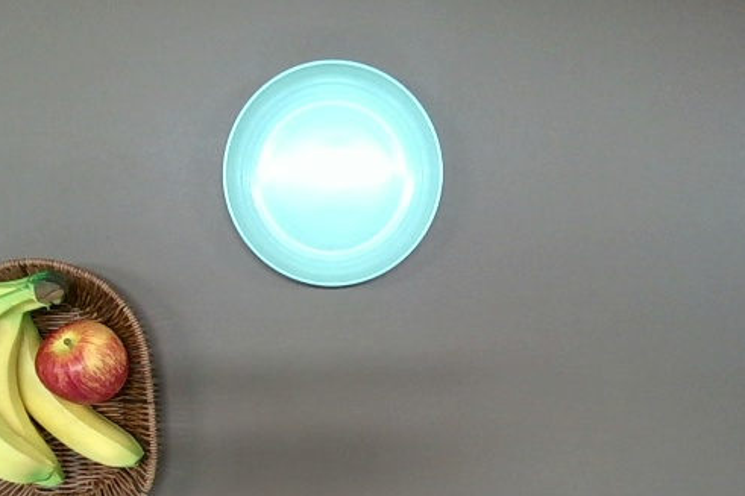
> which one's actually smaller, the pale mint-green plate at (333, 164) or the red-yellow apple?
the red-yellow apple
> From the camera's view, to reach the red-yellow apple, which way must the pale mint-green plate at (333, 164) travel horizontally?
left
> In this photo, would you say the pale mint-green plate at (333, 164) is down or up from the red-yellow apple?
up
